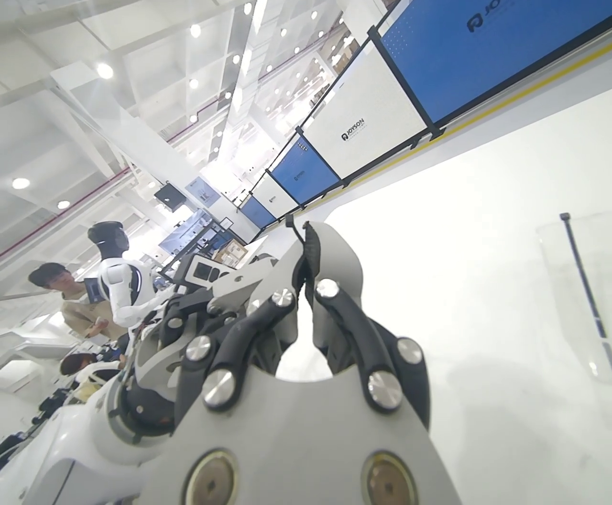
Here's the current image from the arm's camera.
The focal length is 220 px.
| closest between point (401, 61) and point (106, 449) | point (106, 449) |
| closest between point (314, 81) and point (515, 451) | point (515, 451) |
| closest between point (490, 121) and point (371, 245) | point (371, 245) |
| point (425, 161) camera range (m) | 1.87 |
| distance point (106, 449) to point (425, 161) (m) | 2.19 |
